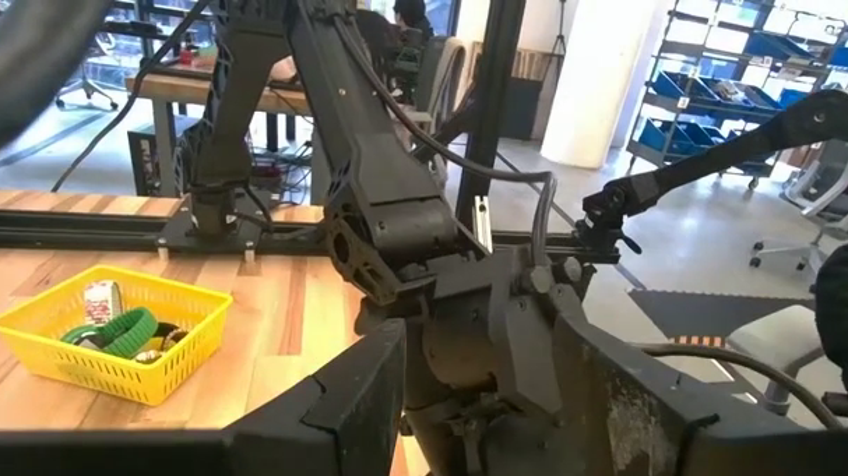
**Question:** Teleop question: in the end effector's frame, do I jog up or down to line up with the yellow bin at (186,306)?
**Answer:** Down.

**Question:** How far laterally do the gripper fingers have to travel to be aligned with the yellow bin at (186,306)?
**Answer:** Left: 10.8 inches.

